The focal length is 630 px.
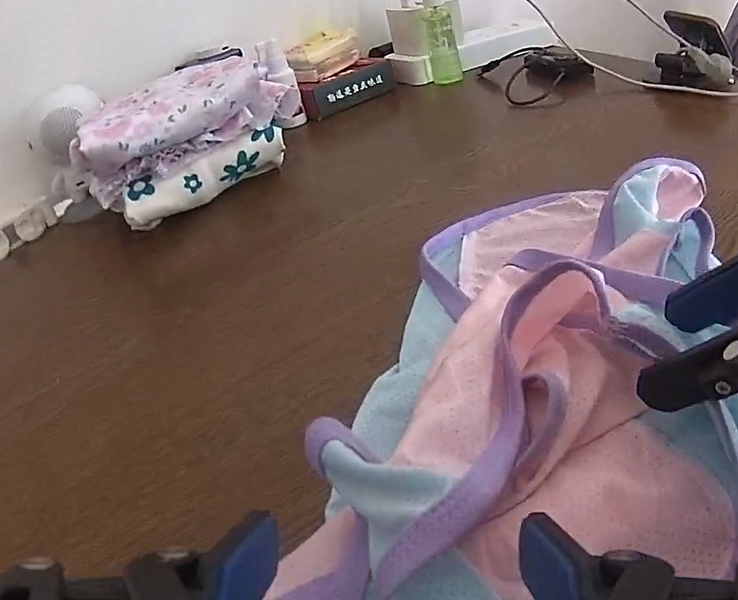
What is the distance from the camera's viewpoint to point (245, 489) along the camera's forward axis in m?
0.244

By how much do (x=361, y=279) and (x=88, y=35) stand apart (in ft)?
1.516

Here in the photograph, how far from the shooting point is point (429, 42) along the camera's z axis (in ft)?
2.109

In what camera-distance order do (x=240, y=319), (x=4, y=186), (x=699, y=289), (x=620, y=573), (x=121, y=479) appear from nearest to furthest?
(x=620, y=573)
(x=699, y=289)
(x=121, y=479)
(x=240, y=319)
(x=4, y=186)

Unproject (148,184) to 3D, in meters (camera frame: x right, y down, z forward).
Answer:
(-0.175, -0.095, 0.476)

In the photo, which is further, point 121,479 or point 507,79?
point 507,79

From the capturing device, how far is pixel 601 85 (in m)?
0.569

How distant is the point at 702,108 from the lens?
0.482 metres

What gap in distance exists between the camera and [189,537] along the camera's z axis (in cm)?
22.8

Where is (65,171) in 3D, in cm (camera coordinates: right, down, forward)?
(-31.1, -13.8, 58.4)

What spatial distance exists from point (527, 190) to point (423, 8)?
0.329m

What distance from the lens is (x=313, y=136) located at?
1.973ft

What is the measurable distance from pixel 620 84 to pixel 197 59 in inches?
17.13

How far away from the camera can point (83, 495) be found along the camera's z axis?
261 mm

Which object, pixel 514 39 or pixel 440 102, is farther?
pixel 514 39

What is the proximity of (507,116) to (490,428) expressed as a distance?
0.416m

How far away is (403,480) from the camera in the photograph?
16.0 centimetres

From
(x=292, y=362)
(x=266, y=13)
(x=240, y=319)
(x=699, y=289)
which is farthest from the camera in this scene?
(x=266, y=13)

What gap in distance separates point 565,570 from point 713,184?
35.3cm

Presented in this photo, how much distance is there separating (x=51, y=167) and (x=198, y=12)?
9.12 inches

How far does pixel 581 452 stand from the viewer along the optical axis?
0.192 metres

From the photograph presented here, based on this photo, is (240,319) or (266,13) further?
(266,13)

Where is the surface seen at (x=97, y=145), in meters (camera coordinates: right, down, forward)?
(-0.201, -0.119, 0.428)
